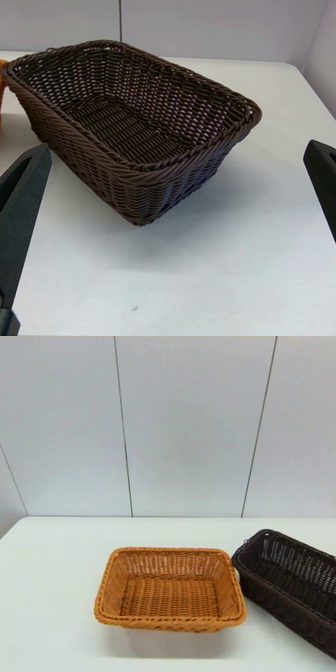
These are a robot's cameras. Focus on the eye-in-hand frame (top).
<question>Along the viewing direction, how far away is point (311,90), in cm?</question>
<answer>59</answer>
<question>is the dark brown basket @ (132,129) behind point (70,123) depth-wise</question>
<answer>Yes</answer>
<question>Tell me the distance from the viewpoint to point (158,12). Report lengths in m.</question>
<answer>0.62</answer>
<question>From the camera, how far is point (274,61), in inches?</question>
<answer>27</answer>
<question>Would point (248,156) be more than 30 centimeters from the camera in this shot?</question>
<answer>Yes</answer>
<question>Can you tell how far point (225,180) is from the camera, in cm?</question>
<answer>39</answer>
